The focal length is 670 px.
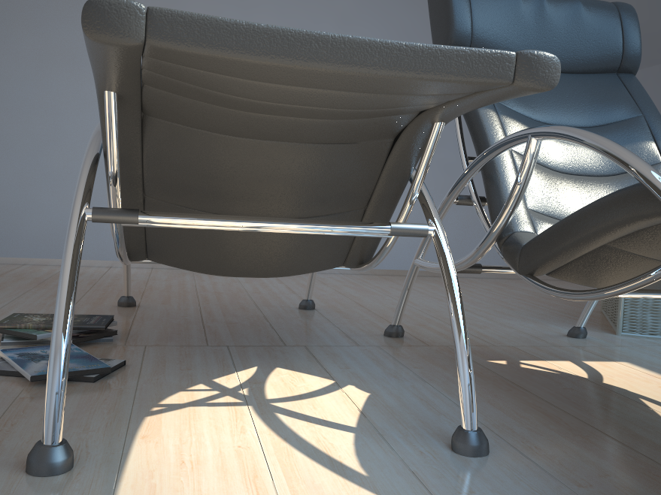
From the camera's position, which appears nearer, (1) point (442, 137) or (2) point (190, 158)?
(2) point (190, 158)

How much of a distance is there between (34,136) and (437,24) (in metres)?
2.88

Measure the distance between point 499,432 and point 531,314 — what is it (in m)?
1.84

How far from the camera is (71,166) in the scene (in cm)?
416

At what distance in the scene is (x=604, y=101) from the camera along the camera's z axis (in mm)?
2147

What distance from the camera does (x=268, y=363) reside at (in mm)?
1935

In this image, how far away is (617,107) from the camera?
2.13 meters

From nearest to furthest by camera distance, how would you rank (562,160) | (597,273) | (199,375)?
(597,273) → (199,375) → (562,160)

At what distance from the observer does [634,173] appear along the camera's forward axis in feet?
3.77

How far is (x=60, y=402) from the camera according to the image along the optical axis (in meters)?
1.14

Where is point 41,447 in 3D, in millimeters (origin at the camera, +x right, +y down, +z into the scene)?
(-474, 329, 1114)

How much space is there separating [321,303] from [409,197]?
171 centimetres

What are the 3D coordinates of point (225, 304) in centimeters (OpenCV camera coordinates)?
(-46, 25, 298)

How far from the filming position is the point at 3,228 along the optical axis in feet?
13.5

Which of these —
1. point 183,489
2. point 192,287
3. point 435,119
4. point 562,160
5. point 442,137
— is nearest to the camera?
point 183,489

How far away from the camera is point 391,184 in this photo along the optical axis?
163 centimetres

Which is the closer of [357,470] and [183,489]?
[183,489]

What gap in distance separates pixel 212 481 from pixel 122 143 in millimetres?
729

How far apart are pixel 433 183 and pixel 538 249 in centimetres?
320

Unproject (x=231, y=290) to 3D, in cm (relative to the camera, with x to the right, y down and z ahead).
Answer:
(-51, 22, 346)

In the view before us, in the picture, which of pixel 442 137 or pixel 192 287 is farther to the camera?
pixel 442 137

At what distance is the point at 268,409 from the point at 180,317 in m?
1.19

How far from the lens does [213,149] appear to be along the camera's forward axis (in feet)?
4.68
